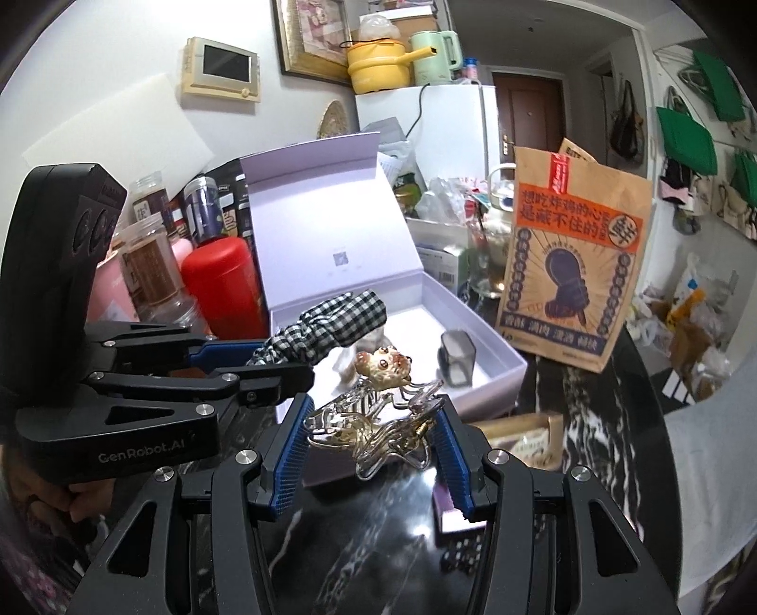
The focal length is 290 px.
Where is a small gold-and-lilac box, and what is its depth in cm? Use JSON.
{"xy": [525, 435], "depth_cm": 18.9}
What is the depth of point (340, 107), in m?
0.62
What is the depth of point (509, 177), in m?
0.45
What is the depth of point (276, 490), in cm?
6.7
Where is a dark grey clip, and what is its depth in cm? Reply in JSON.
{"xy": [457, 362], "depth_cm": 27.7}
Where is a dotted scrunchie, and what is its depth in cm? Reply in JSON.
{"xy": [462, 549], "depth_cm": 14.9}
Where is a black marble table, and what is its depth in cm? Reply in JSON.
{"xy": [379, 558], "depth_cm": 16.6}
